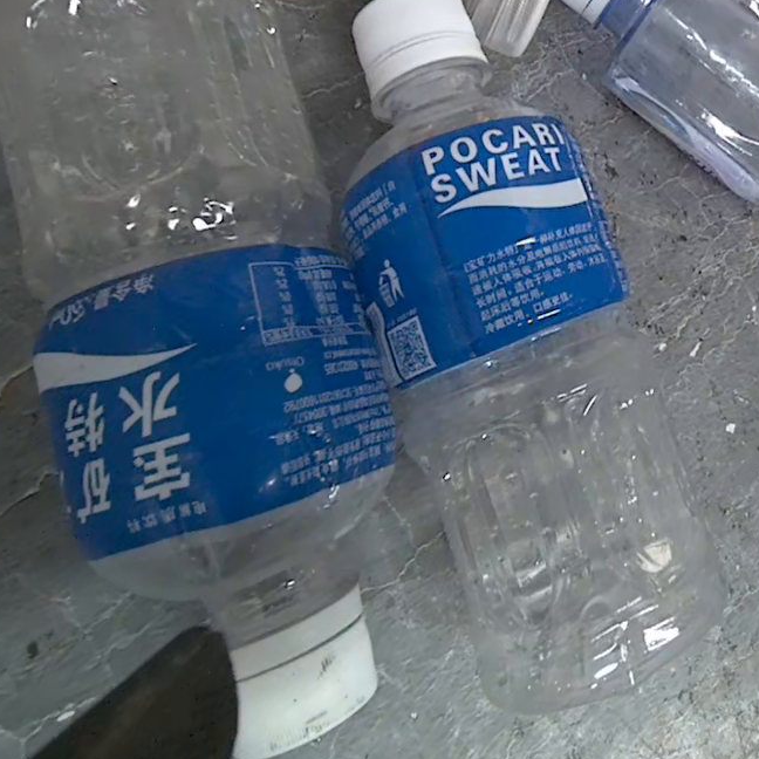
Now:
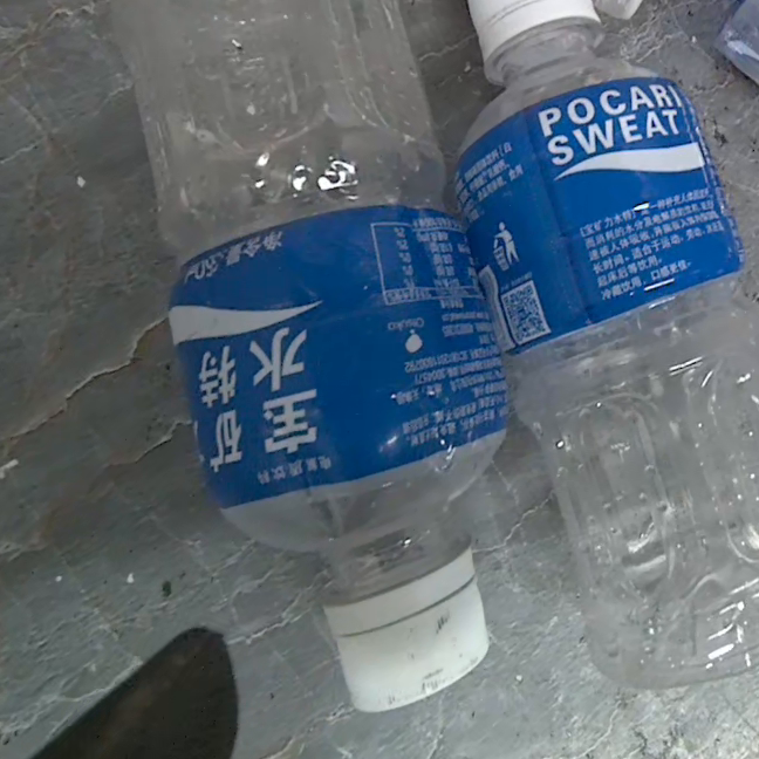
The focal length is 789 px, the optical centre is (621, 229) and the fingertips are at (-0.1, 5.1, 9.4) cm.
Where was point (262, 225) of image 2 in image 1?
[133, 267]
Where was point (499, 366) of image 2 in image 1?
[386, 401]
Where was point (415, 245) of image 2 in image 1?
[296, 283]
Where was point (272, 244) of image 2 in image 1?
[143, 286]
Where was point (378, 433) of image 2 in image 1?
[257, 475]
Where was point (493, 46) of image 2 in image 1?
[380, 84]
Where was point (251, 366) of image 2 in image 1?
[120, 412]
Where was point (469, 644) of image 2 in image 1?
[354, 684]
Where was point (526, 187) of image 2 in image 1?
[410, 225]
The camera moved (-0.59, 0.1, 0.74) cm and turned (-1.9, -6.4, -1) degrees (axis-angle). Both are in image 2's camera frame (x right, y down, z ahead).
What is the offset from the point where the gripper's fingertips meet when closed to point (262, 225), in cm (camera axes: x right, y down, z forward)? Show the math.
Match in image 1: (133, 267)
Lens distortion: small, but non-square pixels can throw off triangulation
Depth by eye ≈ 15.4 cm
Right of the camera = (x - centre x) · depth / focal length = (262 - 621) · 15.4 / 789 = -7.0 cm
Down from the camera = (y - centre y) · depth / focal length = (225 - 229) · 15.4 / 789 = -0.1 cm
Offset = (right, down, depth) - fingertips = (-7.0, -0.1, 15.4) - (-0.1, 5.1, 9.4) = (-6.9, -5.2, 6.0) cm
If I closed now, would that point be between the fingertips? no
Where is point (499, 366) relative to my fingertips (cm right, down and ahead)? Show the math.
Match in image 1: (386, 401)
Lens distortion: small
Without the rotation = (386, 401) rotated by (1.9, 6.4, 1) degrees = (478, 366)
Disparity in x = 478 - 499 = -21 px
Pixels from centre = 478 - 621 = -143 px
Depth = (focal length · move right - pixels from centre · move ahead) / disparity = (789 · (-0.59) - (-143) · 0.74) / (-21) = (-465.51 - (-105.82)) / (-21) = -359.69 / (-21) = 17.1 cm
Right of the camera ≈ -2.7 cm
Down from the camera ≈ 2.8 cm
Offset = (right, down, depth) - fingertips = (-2.7, 2.8, 17.1) - (-0.1, 5.1, 9.4) = (-2.6, -2.3, 7.7) cm
If I closed now, would that point be between the fingertips? no
